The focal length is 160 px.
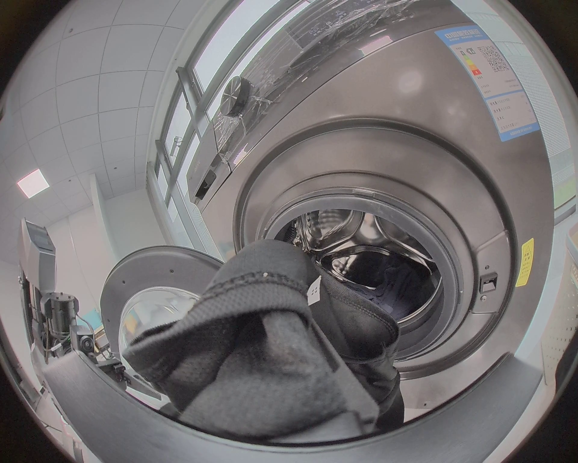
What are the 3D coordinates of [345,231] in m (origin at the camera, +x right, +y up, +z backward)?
(0.174, -0.002, -0.477)

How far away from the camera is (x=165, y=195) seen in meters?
2.718

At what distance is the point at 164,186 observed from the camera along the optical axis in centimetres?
267.4

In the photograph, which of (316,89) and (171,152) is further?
(171,152)

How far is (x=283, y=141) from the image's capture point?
168 mm

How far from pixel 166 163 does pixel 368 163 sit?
3357mm

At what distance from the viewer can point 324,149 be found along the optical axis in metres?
0.151

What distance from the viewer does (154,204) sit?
279.8 cm

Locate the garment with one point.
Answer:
(271, 350)

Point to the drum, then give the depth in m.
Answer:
[374, 265], 0.464 m

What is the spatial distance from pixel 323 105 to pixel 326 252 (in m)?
0.497

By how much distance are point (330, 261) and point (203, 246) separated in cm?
240.1

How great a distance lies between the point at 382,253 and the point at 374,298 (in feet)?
0.459

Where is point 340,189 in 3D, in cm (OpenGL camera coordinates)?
(5.3, 4.3, -15.9)

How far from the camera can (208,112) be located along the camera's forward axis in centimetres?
131.1

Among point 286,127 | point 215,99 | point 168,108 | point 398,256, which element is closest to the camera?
point 286,127

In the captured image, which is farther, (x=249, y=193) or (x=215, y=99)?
(x=215, y=99)

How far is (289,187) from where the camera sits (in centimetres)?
19.9

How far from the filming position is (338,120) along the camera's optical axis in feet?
0.415
